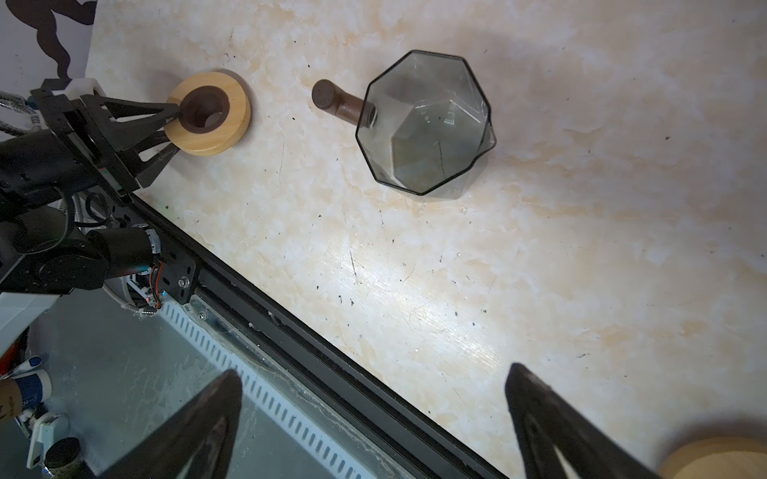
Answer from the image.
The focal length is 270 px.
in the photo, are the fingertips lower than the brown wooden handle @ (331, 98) Yes.
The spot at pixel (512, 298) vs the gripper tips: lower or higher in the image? Higher.
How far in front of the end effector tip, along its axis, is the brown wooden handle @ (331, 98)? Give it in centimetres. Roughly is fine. 15 centimetres.
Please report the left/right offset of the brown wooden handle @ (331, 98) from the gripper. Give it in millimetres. 27 millimetres to the left.
